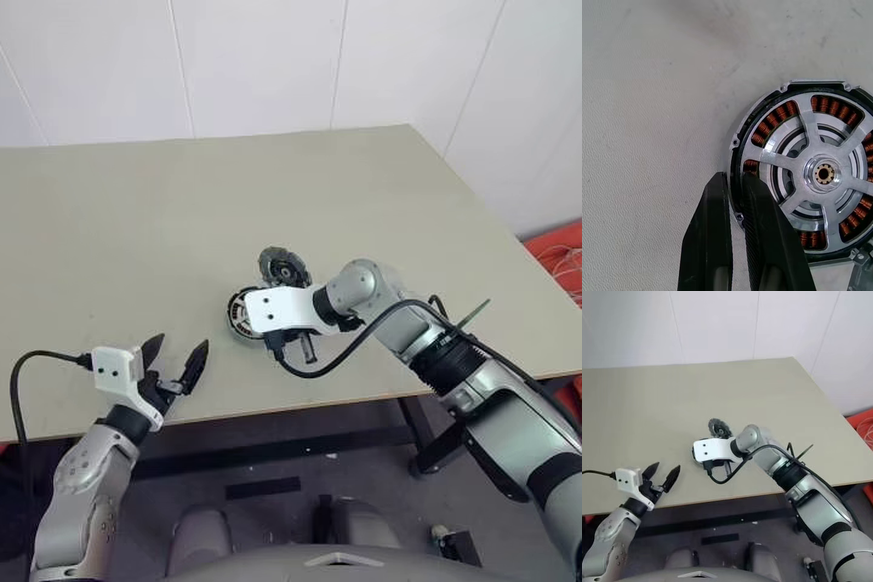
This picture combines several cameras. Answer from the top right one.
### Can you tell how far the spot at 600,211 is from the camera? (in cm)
Approximately 11.4cm.

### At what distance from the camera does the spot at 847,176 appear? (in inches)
Approximately 4.2in.

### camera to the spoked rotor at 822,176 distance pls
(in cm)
Approximately 10.7cm.

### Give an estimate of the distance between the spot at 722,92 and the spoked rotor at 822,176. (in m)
Approximately 0.070m.

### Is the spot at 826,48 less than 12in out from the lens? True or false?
True.

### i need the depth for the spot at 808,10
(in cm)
Approximately 17.1cm.

